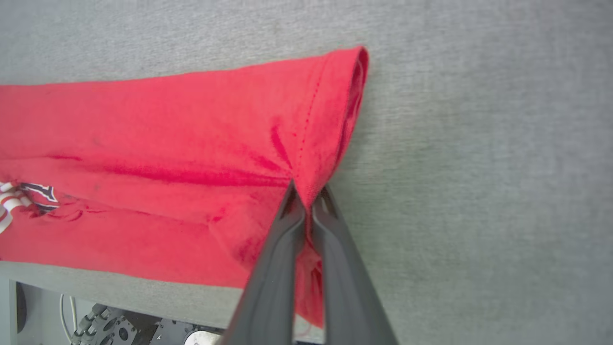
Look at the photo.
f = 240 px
> From the camera's point of view, is the spot at pixel (x=109, y=315) or the spot at pixel (x=472, y=177) farther away? Return JSON.
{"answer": "spot at pixel (x=109, y=315)"}
> Give the 3D distance separating the spot at pixel (x=421, y=298) and the spot at pixel (x=429, y=38). [inches] Return JSON.
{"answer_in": 5.7}
> How far is it from the spot at pixel (x=361, y=206) over to the spot at pixel (x=472, y=177) (inches)? Return JSON.
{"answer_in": 2.3}
